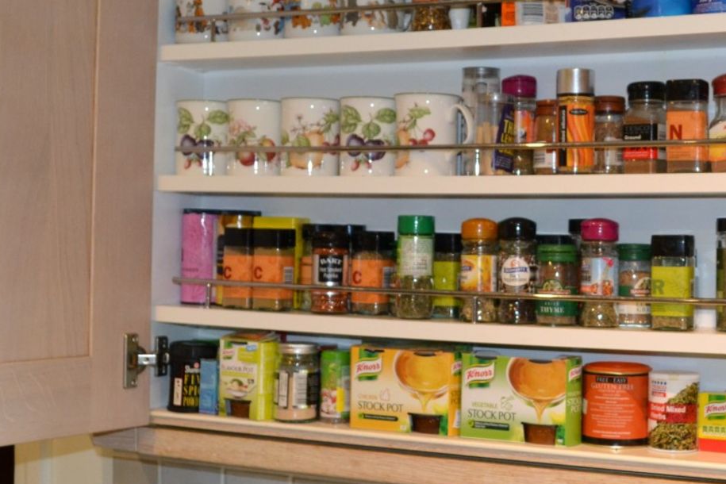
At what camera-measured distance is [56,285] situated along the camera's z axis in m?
1.48

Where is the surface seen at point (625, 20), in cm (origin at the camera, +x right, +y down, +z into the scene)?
(32, -27, 132)

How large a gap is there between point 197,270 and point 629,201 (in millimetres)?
633

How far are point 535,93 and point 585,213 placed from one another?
0.19m

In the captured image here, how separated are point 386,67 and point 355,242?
287 millimetres

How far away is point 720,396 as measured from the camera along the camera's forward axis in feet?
4.32

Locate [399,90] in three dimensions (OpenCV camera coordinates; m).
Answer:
(0.06, -0.23, 1.64)

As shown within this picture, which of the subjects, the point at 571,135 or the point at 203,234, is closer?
the point at 571,135

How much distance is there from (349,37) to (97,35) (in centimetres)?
34

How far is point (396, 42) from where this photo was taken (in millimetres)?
1470

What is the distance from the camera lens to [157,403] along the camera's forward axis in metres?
1.65

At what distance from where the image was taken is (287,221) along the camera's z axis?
5.19 feet

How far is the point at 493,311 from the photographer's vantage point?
56.2 inches

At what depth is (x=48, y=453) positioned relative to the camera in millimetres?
2002

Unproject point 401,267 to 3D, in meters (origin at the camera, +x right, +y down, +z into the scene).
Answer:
(0.05, 0.03, 1.50)

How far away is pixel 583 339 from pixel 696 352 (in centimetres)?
14

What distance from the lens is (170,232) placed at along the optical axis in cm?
165

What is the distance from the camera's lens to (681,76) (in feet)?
4.68

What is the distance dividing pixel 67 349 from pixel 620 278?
73 cm
